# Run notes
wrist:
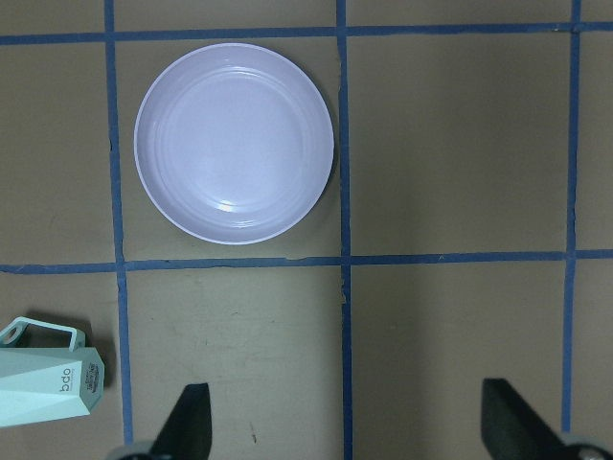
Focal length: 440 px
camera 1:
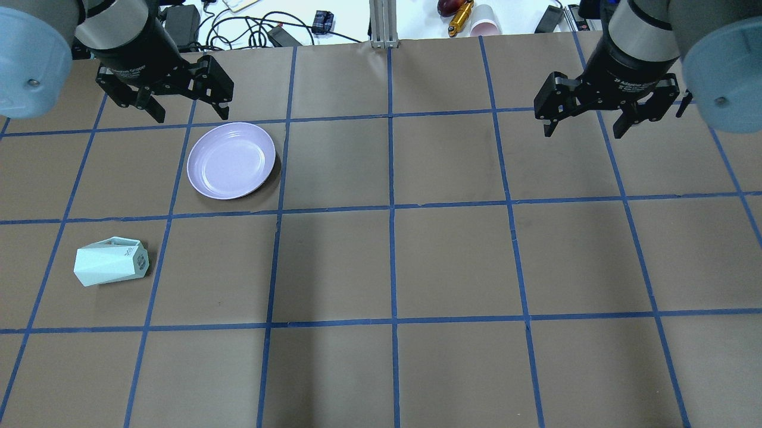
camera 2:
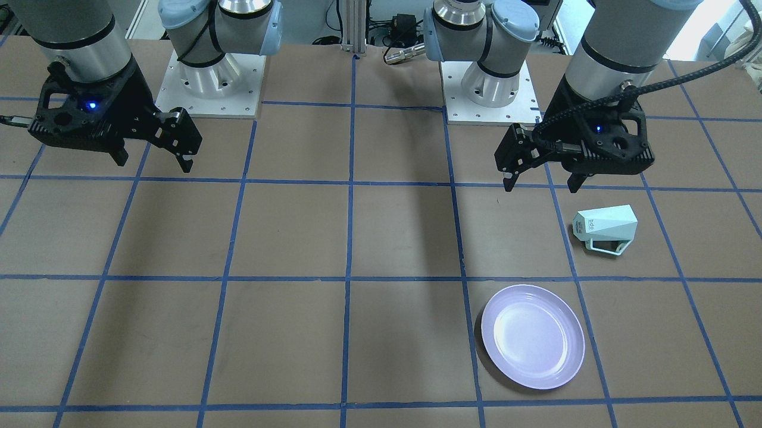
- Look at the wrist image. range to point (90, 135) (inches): 18
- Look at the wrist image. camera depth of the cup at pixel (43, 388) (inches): 17
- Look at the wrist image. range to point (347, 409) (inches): 19
